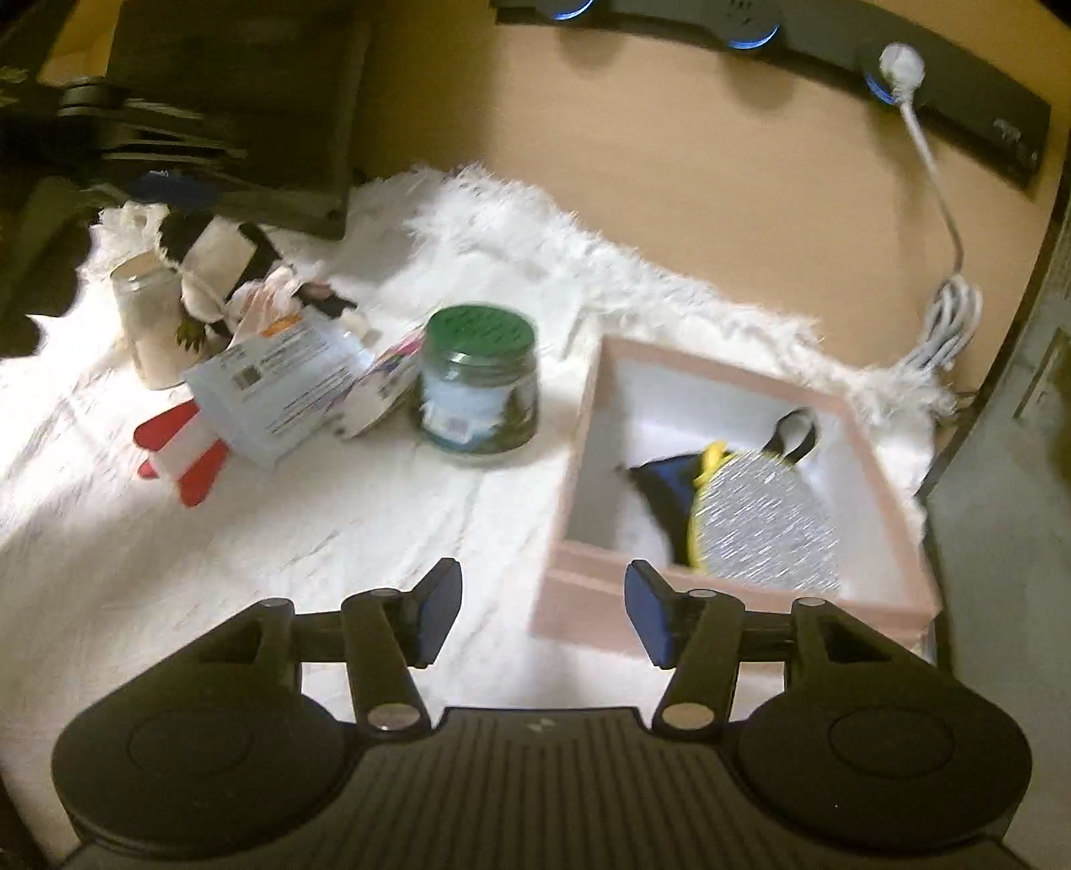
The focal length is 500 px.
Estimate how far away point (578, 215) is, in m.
0.380
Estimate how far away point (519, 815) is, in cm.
4.1
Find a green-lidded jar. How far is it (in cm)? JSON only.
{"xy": [478, 382], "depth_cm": 26.1}
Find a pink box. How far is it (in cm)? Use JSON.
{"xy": [843, 491], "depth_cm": 28.6}
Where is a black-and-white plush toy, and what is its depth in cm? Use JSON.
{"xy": [207, 258], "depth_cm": 27.7}
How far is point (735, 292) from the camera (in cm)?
35.7
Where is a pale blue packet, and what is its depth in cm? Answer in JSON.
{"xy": [281, 382], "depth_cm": 27.9}
